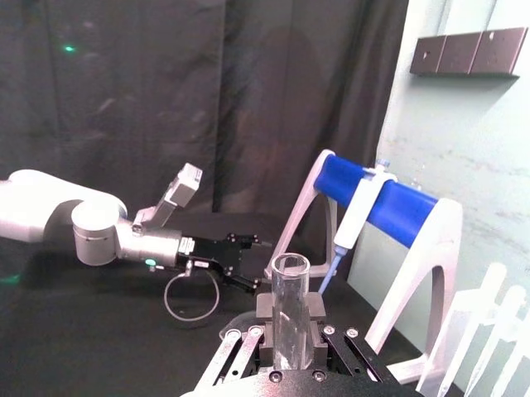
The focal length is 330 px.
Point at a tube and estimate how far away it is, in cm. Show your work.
Position in the image: (291, 306)
Edge pixels: (271, 312), (309, 312)
Span in pixels = 309 - 271 = 38 px
Real span ≈ 1.6 cm
Depth = focal length × real span / span in pixels = 330 × 1.6 / 38 = 13.9 cm
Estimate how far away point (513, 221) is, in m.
0.674
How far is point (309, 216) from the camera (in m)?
1.067
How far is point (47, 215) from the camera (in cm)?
44.6
